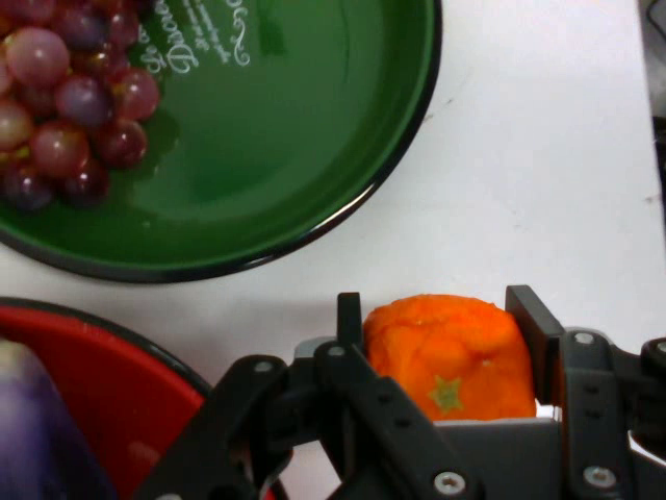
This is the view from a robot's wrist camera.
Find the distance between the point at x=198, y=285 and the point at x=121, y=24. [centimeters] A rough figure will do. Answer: Approx. 11 centimeters.
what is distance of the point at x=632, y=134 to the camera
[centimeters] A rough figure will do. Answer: Approx. 28 centimeters.
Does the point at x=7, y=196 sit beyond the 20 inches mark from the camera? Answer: No.
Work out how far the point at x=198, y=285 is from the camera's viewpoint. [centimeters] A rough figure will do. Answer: Approx. 26 centimeters.
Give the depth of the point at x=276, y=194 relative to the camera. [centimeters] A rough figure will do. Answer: Approx. 26 centimeters.
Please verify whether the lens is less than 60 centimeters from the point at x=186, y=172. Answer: Yes.
